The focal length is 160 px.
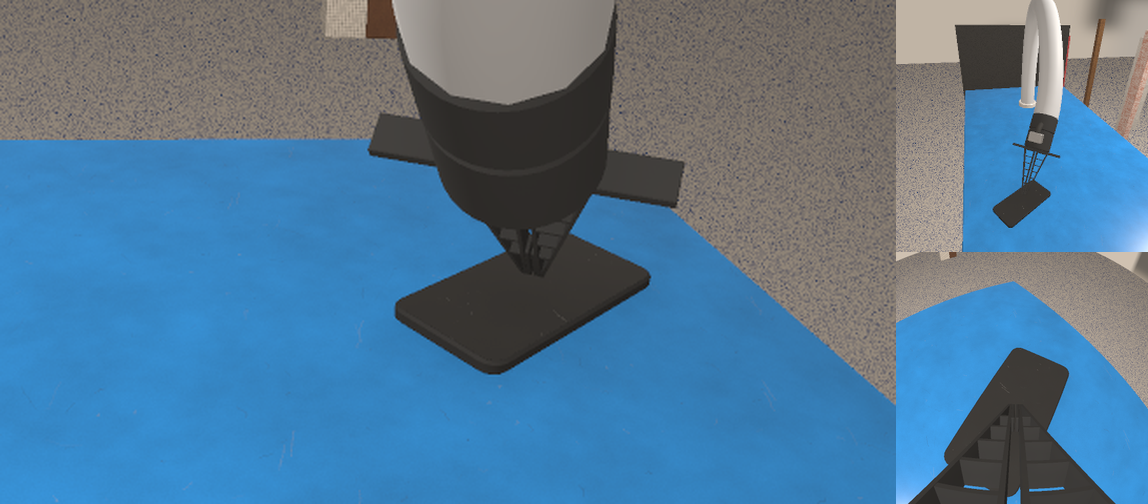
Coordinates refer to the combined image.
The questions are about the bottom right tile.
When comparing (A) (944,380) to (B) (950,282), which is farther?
(B) (950,282)

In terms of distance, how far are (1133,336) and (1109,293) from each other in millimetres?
843

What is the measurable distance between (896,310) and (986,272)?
1.156 metres

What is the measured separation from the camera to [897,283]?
161.0 cm

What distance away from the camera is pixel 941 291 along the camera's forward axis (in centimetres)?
143.6

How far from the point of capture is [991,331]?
0.220m

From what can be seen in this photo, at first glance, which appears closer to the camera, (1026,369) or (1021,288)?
(1026,369)

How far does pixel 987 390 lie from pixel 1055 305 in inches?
57.72

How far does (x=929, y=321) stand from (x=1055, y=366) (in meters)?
0.206

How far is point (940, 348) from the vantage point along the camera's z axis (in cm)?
19.7

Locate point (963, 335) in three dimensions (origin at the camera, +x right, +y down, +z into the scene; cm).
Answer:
(-8.1, -6.0, 21.2)

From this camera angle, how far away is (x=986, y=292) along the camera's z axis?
10.91 inches

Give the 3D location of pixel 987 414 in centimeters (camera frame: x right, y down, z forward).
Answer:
(-3.2, 3.4, 15.0)

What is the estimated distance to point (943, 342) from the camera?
0.203 metres

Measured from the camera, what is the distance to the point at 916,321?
223 millimetres

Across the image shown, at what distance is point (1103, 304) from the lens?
1571 millimetres
